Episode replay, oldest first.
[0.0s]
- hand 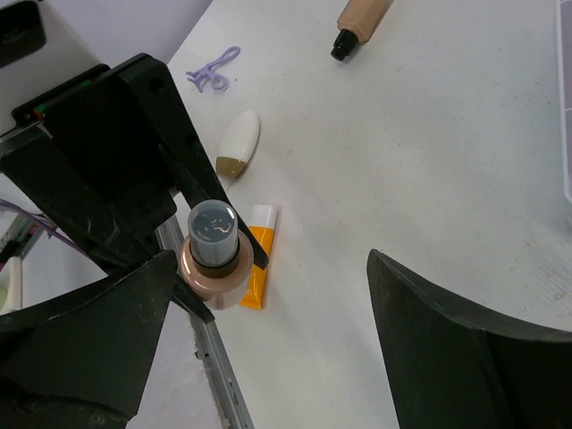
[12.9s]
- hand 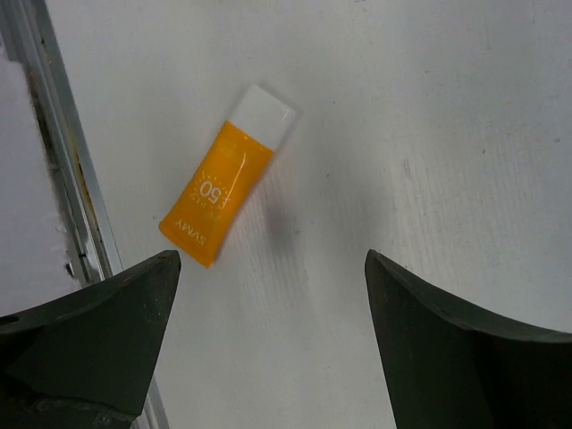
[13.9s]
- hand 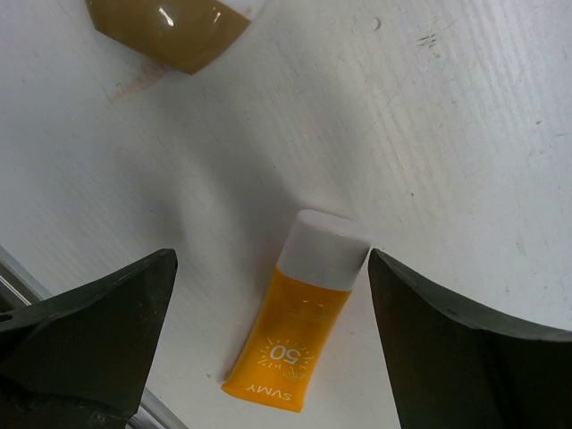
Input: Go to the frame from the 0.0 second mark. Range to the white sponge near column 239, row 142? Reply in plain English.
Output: The distance between the lens and the white sponge near column 239, row 142 is 18.3 inches.
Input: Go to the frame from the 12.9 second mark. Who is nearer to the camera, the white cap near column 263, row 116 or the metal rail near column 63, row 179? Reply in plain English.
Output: Out of the white cap near column 263, row 116 and the metal rail near column 63, row 179, closest to the camera is the white cap.
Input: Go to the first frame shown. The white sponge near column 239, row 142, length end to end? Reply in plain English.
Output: The estimate for the length of the white sponge near column 239, row 142 is 3.9 inches.
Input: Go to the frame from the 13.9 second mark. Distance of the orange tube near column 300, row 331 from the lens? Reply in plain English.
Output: From where the picture was taken, the orange tube near column 300, row 331 is about 6.1 inches away.
